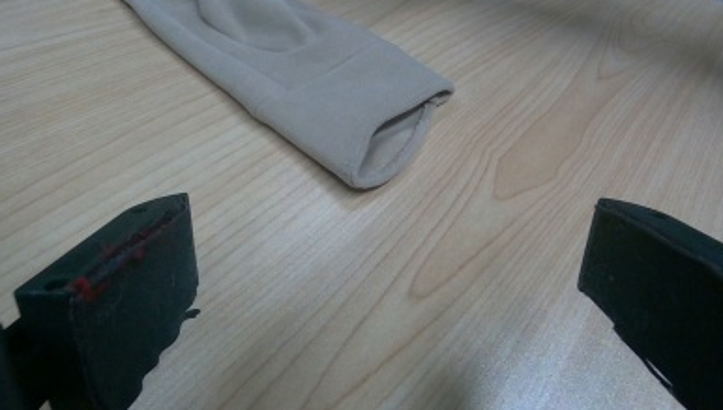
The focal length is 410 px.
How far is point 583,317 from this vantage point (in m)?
0.134

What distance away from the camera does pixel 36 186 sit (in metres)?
0.139

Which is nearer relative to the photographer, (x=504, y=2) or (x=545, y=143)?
(x=545, y=143)

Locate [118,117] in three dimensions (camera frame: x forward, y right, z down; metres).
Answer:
(0.167, -0.102, -0.037)

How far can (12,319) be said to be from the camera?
0.110 metres

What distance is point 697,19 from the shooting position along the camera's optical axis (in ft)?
0.995

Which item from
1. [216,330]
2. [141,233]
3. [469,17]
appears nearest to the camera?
[141,233]

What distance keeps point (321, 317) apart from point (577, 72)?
0.209 m

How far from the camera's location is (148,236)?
2.71 inches

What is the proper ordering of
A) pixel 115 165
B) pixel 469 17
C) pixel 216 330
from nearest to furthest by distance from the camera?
pixel 216 330 < pixel 115 165 < pixel 469 17

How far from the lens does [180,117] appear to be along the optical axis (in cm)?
17.1

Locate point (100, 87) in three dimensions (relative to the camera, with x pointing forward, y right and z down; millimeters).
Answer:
(178, -118, -53)

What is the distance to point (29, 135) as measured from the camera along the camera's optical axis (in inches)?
6.06

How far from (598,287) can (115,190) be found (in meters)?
0.151

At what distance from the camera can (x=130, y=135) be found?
0.161m

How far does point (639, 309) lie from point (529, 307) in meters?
0.058

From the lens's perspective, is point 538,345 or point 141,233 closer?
point 141,233

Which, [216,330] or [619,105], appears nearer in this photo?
[216,330]

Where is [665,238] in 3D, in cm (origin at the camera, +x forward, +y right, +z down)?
(7.2, 5.3, 0.6)

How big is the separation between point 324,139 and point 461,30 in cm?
13.8

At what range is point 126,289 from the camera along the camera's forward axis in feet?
0.205

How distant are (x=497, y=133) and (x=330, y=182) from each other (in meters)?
0.085
